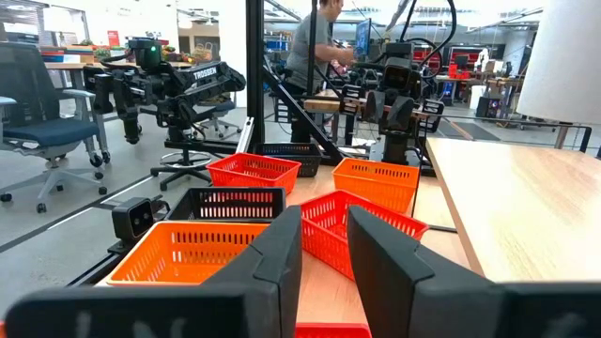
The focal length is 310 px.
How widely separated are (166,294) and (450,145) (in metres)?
0.46

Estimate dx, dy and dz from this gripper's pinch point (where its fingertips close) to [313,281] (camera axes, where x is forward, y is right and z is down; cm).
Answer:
(25.5, 0.6, 11.5)

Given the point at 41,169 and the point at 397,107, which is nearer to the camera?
the point at 397,107

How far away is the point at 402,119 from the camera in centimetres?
60.9

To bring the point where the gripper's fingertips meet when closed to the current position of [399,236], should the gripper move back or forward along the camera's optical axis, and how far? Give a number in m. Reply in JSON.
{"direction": "back", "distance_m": 0.028}

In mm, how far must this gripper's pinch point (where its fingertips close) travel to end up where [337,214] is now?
375

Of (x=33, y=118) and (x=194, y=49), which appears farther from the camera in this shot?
(x=194, y=49)

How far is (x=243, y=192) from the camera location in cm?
48.6

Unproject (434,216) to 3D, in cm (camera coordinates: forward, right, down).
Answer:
(53.2, 23.6, 8.2)

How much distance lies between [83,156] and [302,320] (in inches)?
161.39

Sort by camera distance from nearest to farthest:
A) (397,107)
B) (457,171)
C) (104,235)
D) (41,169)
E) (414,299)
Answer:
(414,299), (457,171), (397,107), (104,235), (41,169)

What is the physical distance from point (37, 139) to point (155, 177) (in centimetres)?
113.2

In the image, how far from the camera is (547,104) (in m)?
0.51

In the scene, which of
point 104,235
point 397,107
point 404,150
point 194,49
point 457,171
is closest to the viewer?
point 457,171

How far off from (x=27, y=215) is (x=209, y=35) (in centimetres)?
287.5

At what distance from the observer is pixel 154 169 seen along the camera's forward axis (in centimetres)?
314.8

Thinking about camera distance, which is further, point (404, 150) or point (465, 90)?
point (465, 90)

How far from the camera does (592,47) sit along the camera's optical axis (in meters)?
0.46

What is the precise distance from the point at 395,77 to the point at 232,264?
620 millimetres

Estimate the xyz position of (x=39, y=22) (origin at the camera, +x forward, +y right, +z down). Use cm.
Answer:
(312.5, -269.4, -153.4)

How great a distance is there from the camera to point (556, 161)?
37.4cm

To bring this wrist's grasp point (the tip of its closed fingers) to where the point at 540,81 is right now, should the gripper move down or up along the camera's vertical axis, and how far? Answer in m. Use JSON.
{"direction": "up", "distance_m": 0.173}

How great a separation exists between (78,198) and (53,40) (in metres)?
1.95

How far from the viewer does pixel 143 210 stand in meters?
0.42

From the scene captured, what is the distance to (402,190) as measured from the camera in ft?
1.70

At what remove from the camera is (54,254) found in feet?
5.83

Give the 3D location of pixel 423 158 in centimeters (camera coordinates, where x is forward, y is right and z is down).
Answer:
(74.3, 30.4, -2.9)
